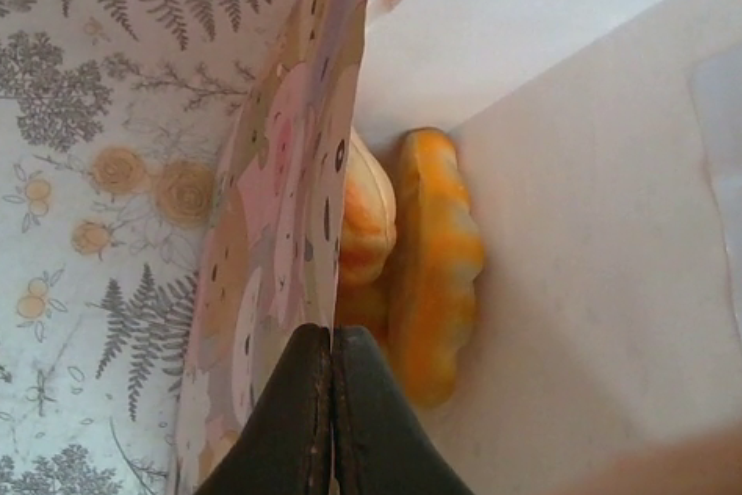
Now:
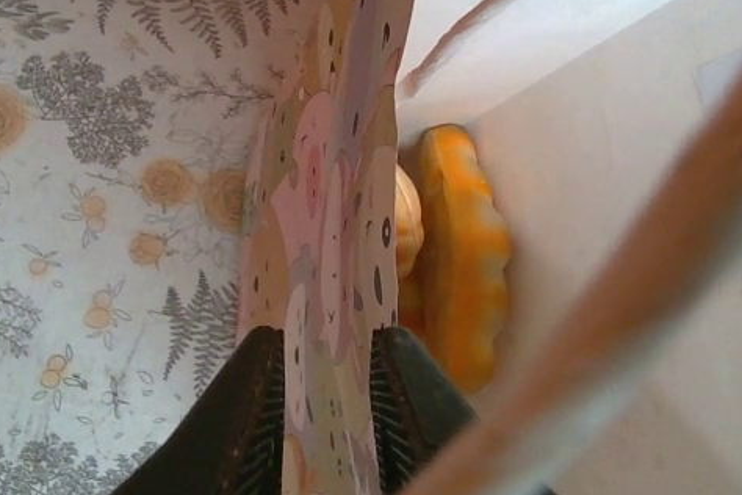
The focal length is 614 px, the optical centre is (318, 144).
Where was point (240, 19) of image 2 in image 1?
[209, 14]
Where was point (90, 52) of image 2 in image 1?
[50, 33]
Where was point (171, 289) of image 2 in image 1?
[113, 281]
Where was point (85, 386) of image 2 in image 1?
[9, 379]
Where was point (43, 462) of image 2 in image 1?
out of view
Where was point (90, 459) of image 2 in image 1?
[6, 460]
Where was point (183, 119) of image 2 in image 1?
[142, 108]
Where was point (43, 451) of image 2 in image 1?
out of view
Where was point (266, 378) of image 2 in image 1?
on the gripper
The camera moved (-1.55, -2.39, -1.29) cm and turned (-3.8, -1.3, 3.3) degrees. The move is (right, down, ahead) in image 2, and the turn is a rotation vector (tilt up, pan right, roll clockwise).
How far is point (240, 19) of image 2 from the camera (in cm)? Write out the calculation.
In image 1: (209, 14)
Lens distortion: small
With the camera's turn undone = (209, 14) rotated by (3.8, 1.3, -3.3) degrees = (213, -22)
Parallax in y = -22 - 19 = -41 px
Pixels from centre = -22 - 144 = -166 px
Depth = (focal length · move down - pixels from centre · move ahead) / parallax = (614 · (-2.39) - (-166) · (-1.29)) / (-41) = (-1467.46 - 214.14) / (-41) = -1681.6 / (-41) = 41.0 cm
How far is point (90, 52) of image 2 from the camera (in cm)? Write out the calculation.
In image 1: (50, 33)
Lens distortion: small
With the camera's turn undone = (50, 33) rotated by (3.8, 1.3, -3.3) degrees = (56, 7)
Parallax in y = 7 - 52 = -45 px
Pixels from centre = 7 - 144 = -137 px
Depth = (focal length · move down - pixels from centre · move ahead) / parallax = (614 · (-2.39) - (-137) · (-1.29)) / (-45) = (-1467.46 - 176.73) / (-45) = -1644.19 / (-45) = 36.5 cm
